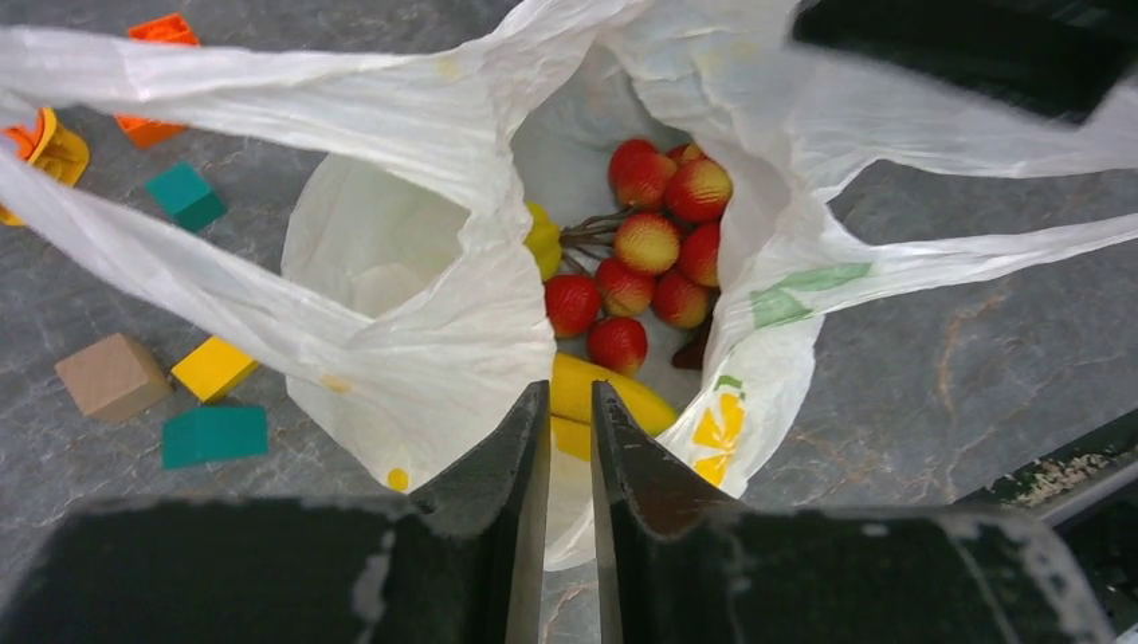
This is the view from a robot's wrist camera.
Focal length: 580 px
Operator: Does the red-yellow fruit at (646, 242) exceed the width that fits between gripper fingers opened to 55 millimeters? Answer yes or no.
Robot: no
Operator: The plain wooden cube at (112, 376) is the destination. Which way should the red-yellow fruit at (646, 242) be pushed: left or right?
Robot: left
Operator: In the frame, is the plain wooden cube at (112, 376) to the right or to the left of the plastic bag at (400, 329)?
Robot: left
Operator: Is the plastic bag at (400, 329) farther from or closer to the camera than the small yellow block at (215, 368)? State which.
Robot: closer
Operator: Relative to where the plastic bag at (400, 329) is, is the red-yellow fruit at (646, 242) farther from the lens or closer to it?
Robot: farther
